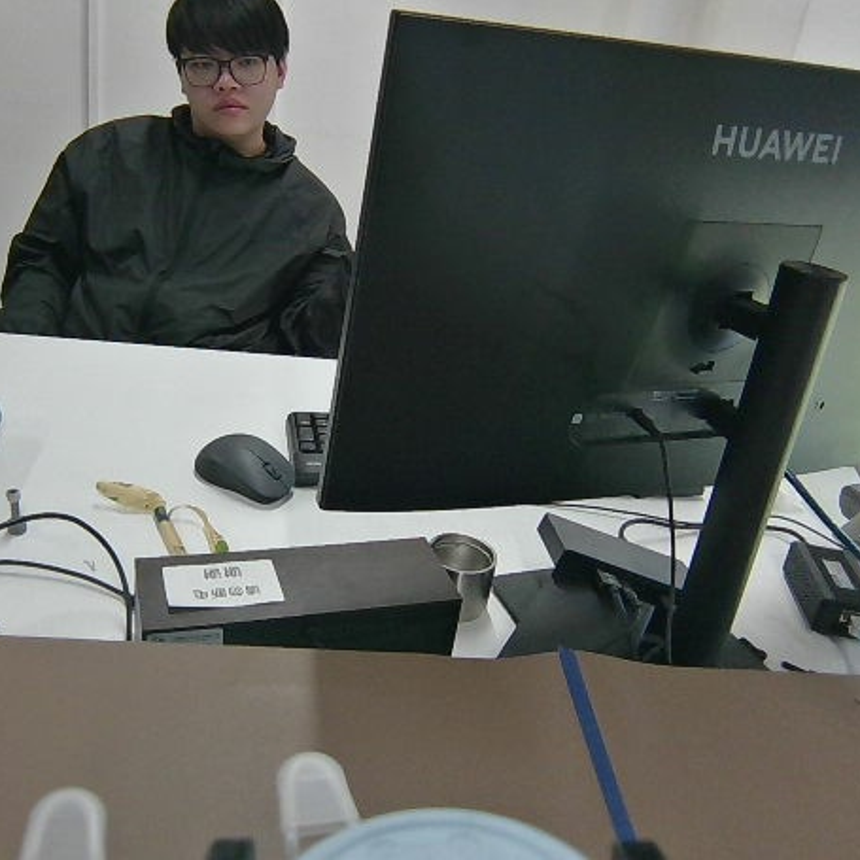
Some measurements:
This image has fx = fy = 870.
> Okay, and how long is the mouse (inches)?
approx. 4 inches
> width check, the mouse vs 4 inches: is it wider
Write 1 for yes and 0 for no.
0
> how far is it the mouse at pixel x=239, y=464 to the keyboard at pixel x=307, y=426
In inches, please.
approx. 5 inches
